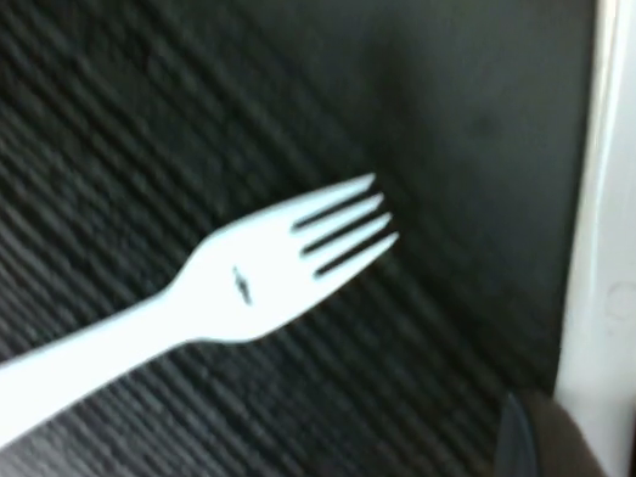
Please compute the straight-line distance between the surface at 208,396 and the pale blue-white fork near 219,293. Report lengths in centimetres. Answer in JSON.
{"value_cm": 2.9}
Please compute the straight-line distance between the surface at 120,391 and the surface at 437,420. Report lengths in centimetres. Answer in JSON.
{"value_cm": 8.2}
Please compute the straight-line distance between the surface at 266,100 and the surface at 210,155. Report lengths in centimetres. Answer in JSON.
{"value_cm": 1.9}
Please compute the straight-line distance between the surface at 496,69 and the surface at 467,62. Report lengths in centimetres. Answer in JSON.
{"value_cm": 0.8}
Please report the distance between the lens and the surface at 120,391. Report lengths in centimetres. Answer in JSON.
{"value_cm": 18.4}
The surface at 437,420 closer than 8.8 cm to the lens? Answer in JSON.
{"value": false}
